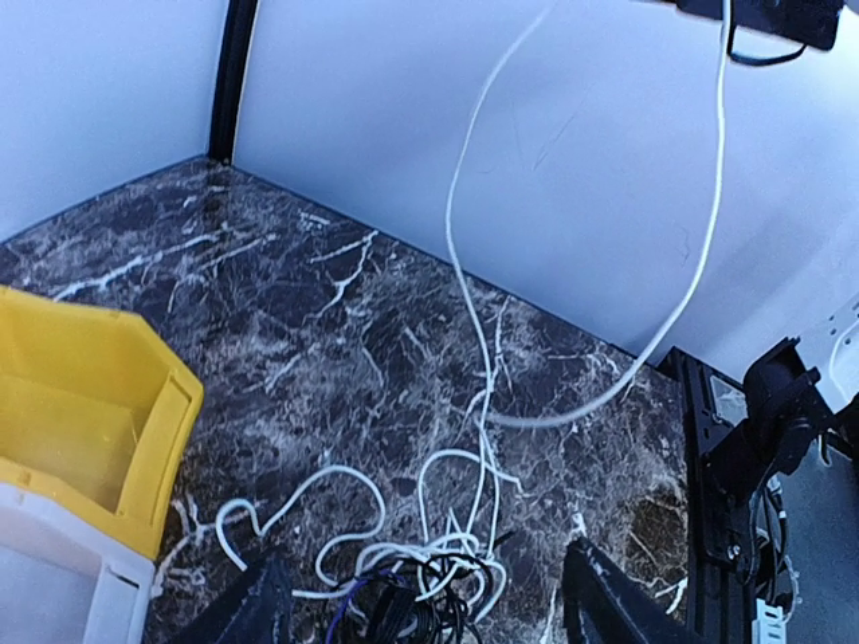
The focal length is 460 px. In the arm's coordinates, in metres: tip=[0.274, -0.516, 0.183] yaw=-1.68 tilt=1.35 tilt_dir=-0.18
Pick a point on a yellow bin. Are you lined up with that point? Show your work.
Yellow bin: at (99, 403)
Going straight down, the gripper lands: below the picture
Gap right in the picture ~ -0.184 m
Gap up in the picture ~ 0.135 m
Picture right, in the arm's axes = (cos(yaw), sin(yaw)) = (cos(-1.68), sin(-1.68)) = (-0.109, -0.994)
Picture up, in the arm's axes = (-sin(yaw), cos(yaw)) = (0.994, -0.109)
Move = gap right * picture right + gap up * picture up = -0.184 * (-0.109, -0.994) + 0.135 * (0.994, -0.109) = (0.154, 0.168) m
Target = tip + move = (0.274, -0.516) + (0.154, 0.168) = (0.428, -0.348) m
Length of the move = sqrt(0.154**2 + 0.168**2) = 0.228 m
Lined up (within 0.02 m)? 0.228 >= 0.02, so no
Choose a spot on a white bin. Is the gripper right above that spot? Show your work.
White bin: at (73, 584)
Going straight down, the gripper lands: below the picture
Gap right in the picture ~ -0.150 m
Gap up in the picture ~ 0.012 m
Picture right, in the arm's axes = (cos(yaw), sin(yaw)) = (cos(-1.68), sin(-1.68)) = (-0.109, -0.994)
Picture up, in the arm's axes = (-sin(yaw), cos(yaw)) = (0.994, -0.109)
Move = gap right * picture right + gap up * picture up = -0.150 * (-0.109, -0.994) + 0.012 * (0.994, -0.109) = (0.028, 0.148) m
Target = tip + move = (0.274, -0.516) + (0.028, 0.148) = (0.302, -0.368) m
Length of the move = sqrt(0.028**2 + 0.148**2) = 0.151 m
Lined up (within 0.02 m)? 0.151 >= 0.02, so no
